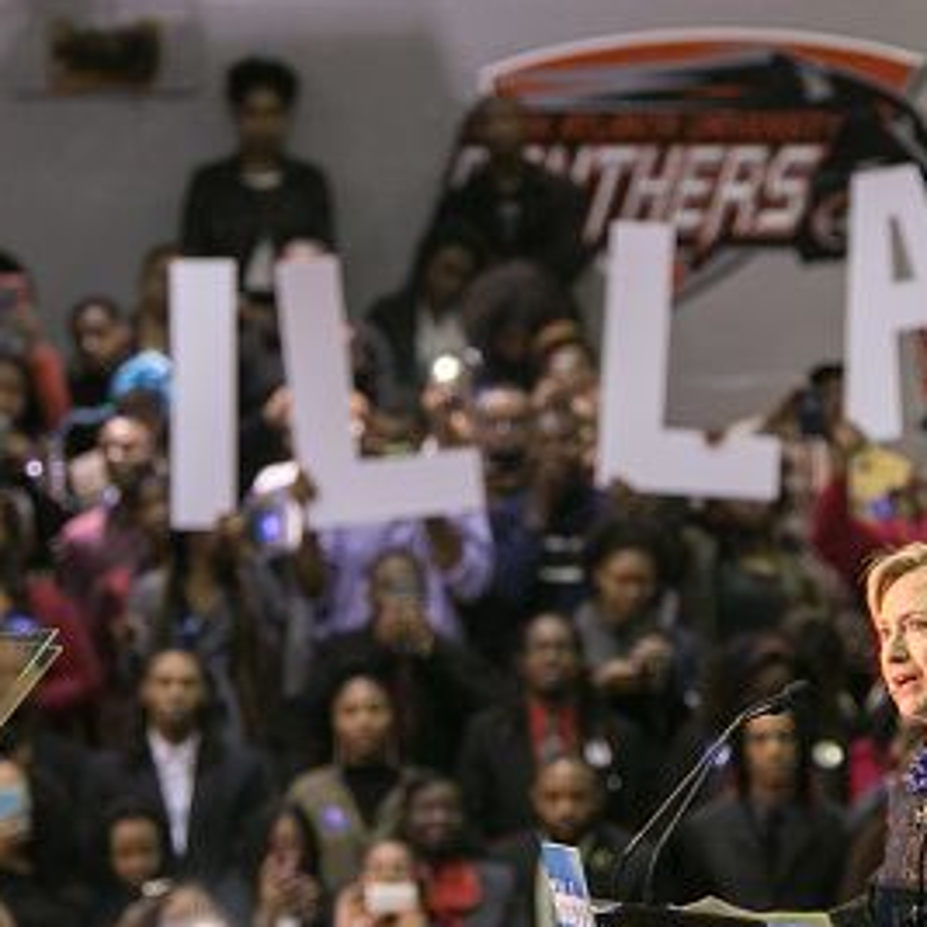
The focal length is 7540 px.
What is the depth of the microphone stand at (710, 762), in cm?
874.1
